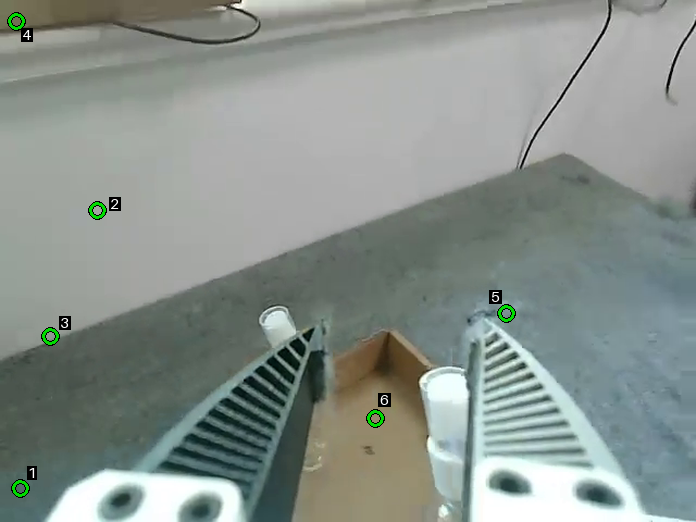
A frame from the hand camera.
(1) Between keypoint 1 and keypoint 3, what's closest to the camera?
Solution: keypoint 1
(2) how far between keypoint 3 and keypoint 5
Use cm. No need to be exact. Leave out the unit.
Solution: 44
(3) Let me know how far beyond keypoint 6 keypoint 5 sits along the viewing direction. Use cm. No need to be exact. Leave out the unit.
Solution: 9
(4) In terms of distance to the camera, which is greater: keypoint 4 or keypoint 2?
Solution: keypoint 2
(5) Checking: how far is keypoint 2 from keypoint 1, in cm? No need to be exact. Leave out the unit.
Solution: 22
